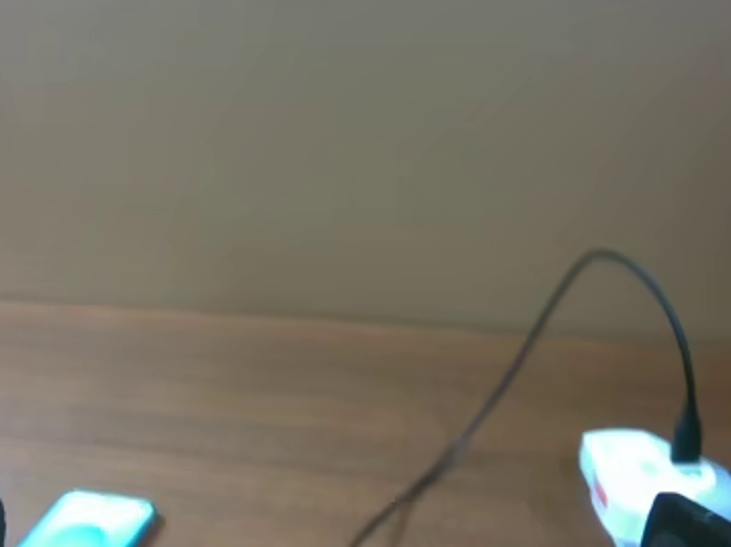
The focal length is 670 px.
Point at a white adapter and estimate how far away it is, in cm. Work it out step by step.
Location: (627, 466)
Endpoints: (604, 527), (723, 467)
Apparent size = √((723 − 604)² + (527 − 467)²) = 133 px
Physical size ≈ 7.2 cm
Distance = focal length × physical size ÷ apparent size = 670 × 7.2 ÷ 133 = 36.3 cm
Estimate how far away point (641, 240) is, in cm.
59.5
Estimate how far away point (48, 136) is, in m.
0.68
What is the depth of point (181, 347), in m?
0.65
